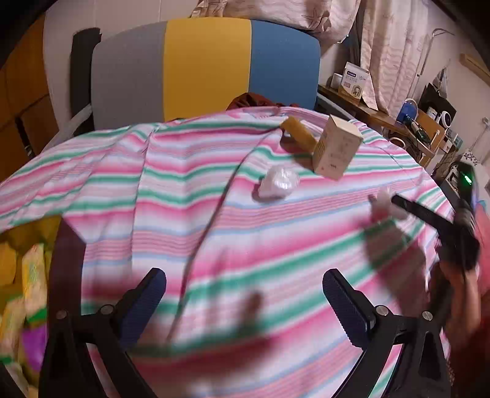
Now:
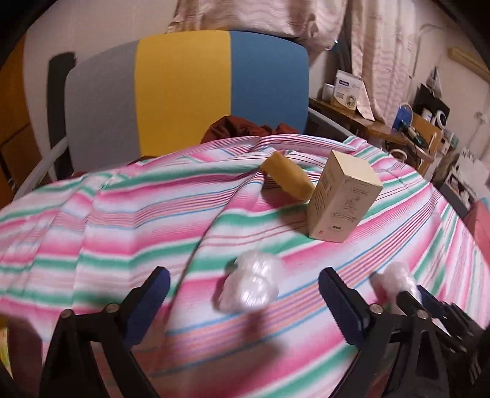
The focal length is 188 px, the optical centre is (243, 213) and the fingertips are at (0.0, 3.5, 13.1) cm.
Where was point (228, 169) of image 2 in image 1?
[256, 124]
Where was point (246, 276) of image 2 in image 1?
[277, 173]
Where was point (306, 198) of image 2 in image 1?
[312, 150]
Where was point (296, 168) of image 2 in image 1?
[305, 129]
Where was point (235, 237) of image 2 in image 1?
[264, 163]
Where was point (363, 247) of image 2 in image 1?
[353, 187]
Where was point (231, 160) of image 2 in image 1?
[257, 120]
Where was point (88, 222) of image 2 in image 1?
[147, 151]
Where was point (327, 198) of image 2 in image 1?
[326, 143]
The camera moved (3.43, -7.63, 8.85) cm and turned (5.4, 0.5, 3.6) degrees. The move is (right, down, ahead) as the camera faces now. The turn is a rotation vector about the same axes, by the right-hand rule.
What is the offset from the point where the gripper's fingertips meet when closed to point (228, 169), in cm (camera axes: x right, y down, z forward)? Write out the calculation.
Same point in image 1: (256, 124)
Lens distortion: too large to triangulate
Estimated depth ≈ 25.1 cm
Right of the camera ≈ -2.0 cm
Down from the camera ≈ -6.1 cm
From the fingertips = (right, down, depth) - fingertips = (-2.0, -6.1, 25.1) - (0.0, 3.5, 13.1) = (-2.0, -9.6, 12.0) cm
Between the fingers? no
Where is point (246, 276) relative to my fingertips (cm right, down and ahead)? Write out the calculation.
Same point in image 1: (277, 173)
Lens distortion: small
Corrected for the turn = (277, 173) rotated by (-5.4, -0.5, -3.6) degrees = (273, 189)
Parallax in y = 189 - 276 = -87 px
Pixels from centre = 189 - 213 = -24 px
Depth = (focal length · move down - pixels from centre · move ahead) / parallax = (188 · (-7.63) - (-24) · 8.85) / (-87) = (-1434.44 - (-212.4)) / (-87) = -1222.04 / (-87) = 14.0 cm
Right of the camera ≈ 0.2 cm
Down from the camera ≈ 4.9 cm
From the fingertips = (right, down, depth) - fingertips = (0.2, 4.9, 14.0) - (0.0, 3.5, 13.1) = (0.2, 1.4, 0.9) cm
Between the fingers? maybe
